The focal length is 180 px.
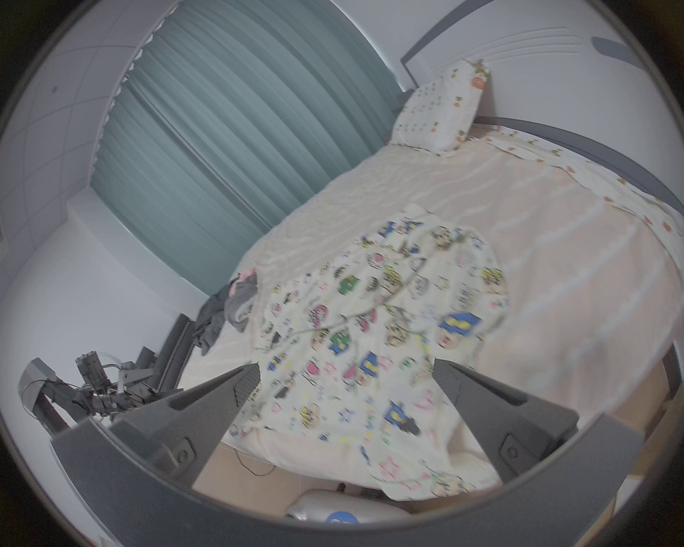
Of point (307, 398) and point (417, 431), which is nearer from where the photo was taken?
point (417, 431)

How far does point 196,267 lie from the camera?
6.698ft

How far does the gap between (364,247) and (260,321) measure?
0.412 m

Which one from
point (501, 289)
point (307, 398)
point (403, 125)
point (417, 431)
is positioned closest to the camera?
point (417, 431)

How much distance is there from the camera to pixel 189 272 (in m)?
2.079

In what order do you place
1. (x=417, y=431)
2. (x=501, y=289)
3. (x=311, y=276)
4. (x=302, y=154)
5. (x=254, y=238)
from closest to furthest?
(x=417, y=431) < (x=501, y=289) < (x=311, y=276) < (x=302, y=154) < (x=254, y=238)

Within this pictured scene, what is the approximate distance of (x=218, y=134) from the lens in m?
1.155

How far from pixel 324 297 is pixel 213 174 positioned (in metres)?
1.781

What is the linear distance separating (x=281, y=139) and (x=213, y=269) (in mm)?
1735

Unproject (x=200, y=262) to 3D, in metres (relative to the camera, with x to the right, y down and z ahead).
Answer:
(-1.779, -0.159, 1.988)

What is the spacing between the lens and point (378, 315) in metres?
0.309

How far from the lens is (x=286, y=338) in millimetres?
423

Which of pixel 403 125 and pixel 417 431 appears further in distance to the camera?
pixel 403 125

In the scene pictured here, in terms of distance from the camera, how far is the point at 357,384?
0.834 feet

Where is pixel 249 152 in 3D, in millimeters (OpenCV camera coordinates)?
(-781, -1036, 1297)

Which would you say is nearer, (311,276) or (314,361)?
(314,361)

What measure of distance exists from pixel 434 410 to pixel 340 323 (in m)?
0.228

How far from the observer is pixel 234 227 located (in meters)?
1.750

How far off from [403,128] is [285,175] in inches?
41.77

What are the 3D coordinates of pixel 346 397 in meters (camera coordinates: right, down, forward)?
(0.008, 0.186, 0.249)

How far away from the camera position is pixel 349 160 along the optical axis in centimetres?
138.2

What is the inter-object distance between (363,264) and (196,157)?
1.927 metres

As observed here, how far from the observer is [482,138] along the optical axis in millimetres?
437
